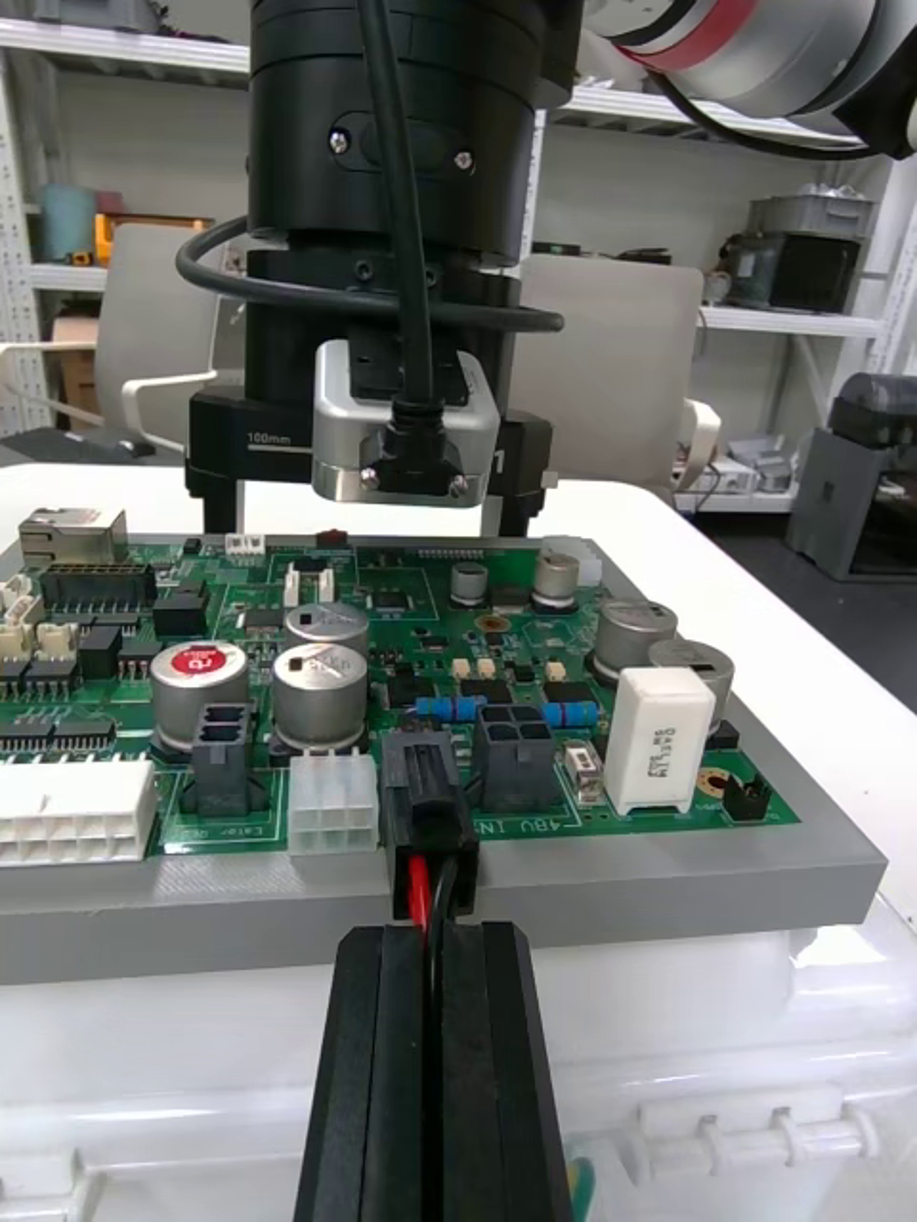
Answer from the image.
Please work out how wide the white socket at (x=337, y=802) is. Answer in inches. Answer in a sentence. A gripper closing on the white socket at (x=337, y=802) needs an opening of about 0.6 inches.
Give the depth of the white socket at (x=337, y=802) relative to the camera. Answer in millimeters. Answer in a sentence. In this image, the depth of the white socket at (x=337, y=802) is roughly 117 millimeters.
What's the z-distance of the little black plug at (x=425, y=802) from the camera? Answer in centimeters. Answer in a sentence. Seen from the camera, the little black plug at (x=425, y=802) lies at a depth of 11.5 centimeters.
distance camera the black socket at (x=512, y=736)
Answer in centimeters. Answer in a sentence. The black socket at (x=512, y=736) has a depth from the camera of 13.1 centimeters.
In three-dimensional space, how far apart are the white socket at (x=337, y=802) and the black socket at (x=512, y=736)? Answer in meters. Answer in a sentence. From the white socket at (x=337, y=802) to the black socket at (x=512, y=736) it is 0.033 meters.
